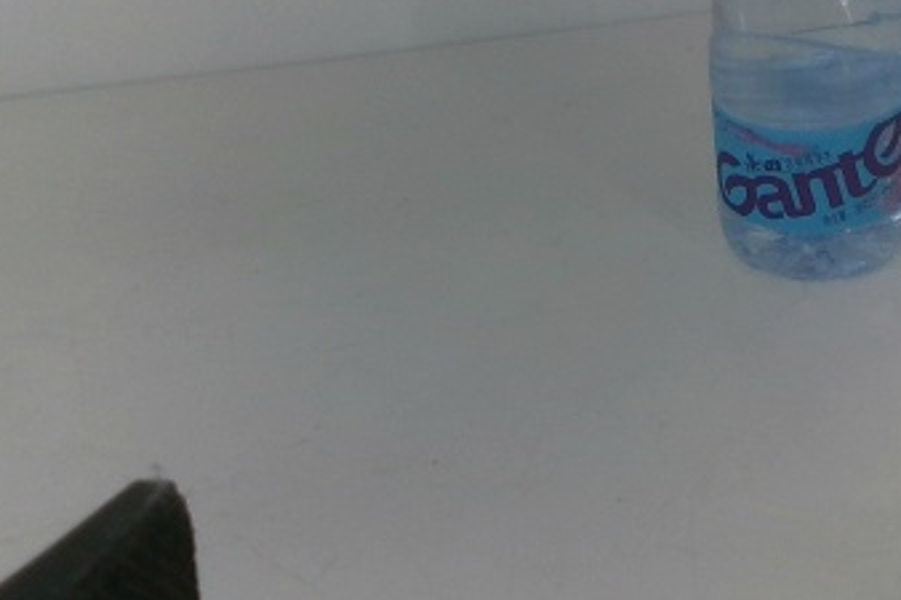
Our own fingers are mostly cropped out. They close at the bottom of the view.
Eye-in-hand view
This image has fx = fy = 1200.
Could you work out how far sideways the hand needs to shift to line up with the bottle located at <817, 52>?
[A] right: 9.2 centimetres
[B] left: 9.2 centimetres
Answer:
A
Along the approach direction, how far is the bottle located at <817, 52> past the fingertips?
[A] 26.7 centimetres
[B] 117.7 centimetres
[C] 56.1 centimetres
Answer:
A
